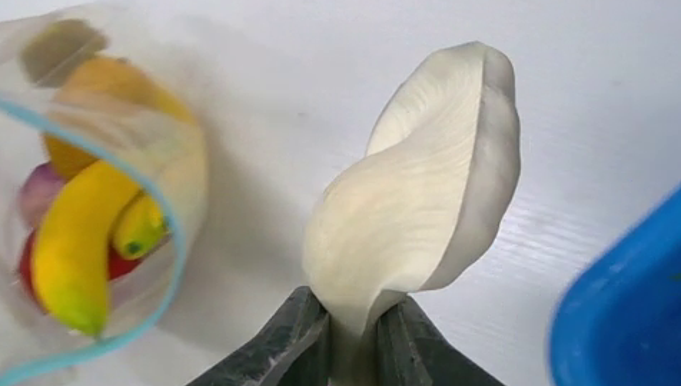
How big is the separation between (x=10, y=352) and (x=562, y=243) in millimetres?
306

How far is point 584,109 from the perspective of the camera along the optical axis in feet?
1.239

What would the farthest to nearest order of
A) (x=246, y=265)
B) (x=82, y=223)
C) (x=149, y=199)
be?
(x=246, y=265)
(x=149, y=199)
(x=82, y=223)

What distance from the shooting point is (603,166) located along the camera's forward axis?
1.202 feet

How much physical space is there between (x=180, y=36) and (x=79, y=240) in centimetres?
24.4

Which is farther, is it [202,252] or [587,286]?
[202,252]

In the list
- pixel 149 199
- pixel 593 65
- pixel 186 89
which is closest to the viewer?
pixel 149 199

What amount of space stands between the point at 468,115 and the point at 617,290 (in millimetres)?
147

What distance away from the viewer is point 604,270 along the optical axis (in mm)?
237

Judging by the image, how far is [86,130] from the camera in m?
0.310

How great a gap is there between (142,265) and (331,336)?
22.5cm

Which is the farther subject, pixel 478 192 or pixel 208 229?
pixel 208 229

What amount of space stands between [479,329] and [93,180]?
24.0cm

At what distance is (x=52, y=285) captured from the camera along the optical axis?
30.1 centimetres

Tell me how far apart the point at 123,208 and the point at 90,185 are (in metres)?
0.021

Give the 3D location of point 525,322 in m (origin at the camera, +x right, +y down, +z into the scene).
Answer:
(0.111, 0.078, 0.362)

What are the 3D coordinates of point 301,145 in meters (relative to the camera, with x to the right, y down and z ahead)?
(-0.028, -0.034, 0.446)

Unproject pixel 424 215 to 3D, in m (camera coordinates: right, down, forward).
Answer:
(0.017, 0.005, 0.127)

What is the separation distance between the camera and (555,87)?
387mm

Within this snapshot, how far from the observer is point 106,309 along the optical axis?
300 millimetres

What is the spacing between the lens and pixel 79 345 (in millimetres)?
293

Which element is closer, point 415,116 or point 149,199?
point 415,116

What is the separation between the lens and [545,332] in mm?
357
